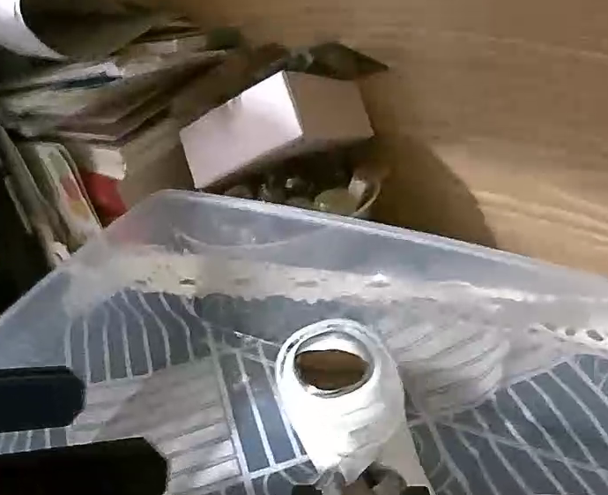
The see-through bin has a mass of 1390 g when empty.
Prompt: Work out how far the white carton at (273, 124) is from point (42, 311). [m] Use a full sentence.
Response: The distance from the white carton at (273, 124) to point (42, 311) is 0.128 metres.

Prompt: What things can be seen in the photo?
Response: There is a clear bin with patterned fabric, a white object with a round metallic rim, a pale box, a stack of papers or books, a wood-grain surface and dark gripper fingers.

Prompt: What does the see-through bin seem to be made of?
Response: Clear plastic

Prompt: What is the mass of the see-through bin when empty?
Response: The see-through bin has a mass of 1390 g when empty.

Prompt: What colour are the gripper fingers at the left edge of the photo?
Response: The gripper fingers are black.

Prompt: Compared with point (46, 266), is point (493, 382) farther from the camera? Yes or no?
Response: No.

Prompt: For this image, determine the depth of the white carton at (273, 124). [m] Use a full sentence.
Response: The distance between the lens and the white carton at (273, 124) is 0.247 metres.

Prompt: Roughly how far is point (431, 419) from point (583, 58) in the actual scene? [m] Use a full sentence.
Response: The straight-line distance between point (431, 419) and point (583, 58) is 0.178 metres.

